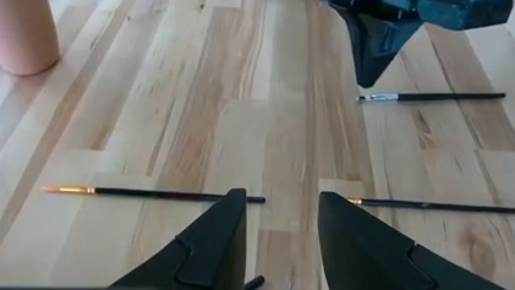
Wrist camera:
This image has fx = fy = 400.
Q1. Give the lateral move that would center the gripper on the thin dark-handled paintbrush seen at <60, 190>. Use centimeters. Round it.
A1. The side-to-side move that centers the gripper on the thin dark-handled paintbrush seen at <60, 190> is 16 centimeters left.

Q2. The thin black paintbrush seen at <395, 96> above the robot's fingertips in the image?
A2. Yes.

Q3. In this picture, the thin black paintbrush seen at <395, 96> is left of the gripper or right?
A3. To center on the thin black paintbrush seen at <395, 96>, the arm must translate right.

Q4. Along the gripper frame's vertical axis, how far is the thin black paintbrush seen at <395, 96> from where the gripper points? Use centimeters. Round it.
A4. For the arm to point straight at the thin black paintbrush seen at <395, 96>, its up/down shift in the gripper's own frame is 3 centimeters down.

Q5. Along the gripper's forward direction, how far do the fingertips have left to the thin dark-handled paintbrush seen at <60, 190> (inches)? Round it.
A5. Projected onto the approach axis, the distance from the fingertips to the thin dark-handled paintbrush seen at <60, 190> comes to 7 inches.

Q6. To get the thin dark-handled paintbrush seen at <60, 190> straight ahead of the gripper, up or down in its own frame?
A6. In the gripper's own frame, the vertical direction toward the thin dark-handled paintbrush seen at <60, 190> is down.

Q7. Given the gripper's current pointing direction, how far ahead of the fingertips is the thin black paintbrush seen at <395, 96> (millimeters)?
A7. Along where the gripper points, the separation between its tips and the thin black paintbrush seen at <395, 96> is 275 millimeters.

